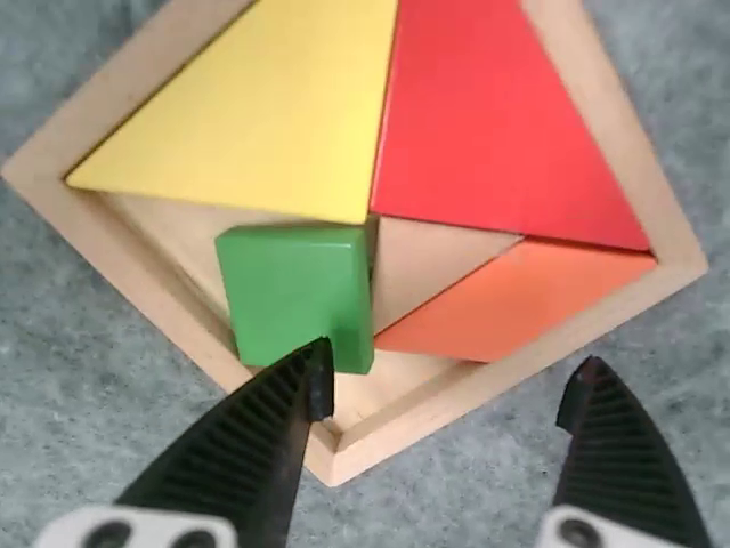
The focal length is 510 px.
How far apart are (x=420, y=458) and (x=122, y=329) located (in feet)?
0.323

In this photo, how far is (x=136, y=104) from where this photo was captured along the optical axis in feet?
0.383

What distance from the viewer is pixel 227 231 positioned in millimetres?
131

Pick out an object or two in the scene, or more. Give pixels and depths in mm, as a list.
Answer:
- green square [299, 291]: 128 mm
- yellow triangle [264, 114]: 117 mm
- tray [513, 361]: 141 mm
- red triangle [491, 114]: 117 mm

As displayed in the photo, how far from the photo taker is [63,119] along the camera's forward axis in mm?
117

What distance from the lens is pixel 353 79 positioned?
11.4 cm

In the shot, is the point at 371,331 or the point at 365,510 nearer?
the point at 371,331

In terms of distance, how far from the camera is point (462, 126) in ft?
0.387

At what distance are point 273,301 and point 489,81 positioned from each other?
0.240ft

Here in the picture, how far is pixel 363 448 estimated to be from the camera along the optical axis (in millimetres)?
153

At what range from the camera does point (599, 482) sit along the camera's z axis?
85mm

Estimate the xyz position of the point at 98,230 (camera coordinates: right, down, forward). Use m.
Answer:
(-0.068, -0.011, 0.126)

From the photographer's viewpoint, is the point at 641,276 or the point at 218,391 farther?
the point at 218,391

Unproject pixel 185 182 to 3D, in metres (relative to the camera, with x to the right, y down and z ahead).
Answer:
(-0.046, -0.022, 0.123)

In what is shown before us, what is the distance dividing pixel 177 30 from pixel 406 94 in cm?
5.1

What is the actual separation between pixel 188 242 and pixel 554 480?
137 mm

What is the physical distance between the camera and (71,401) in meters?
0.155
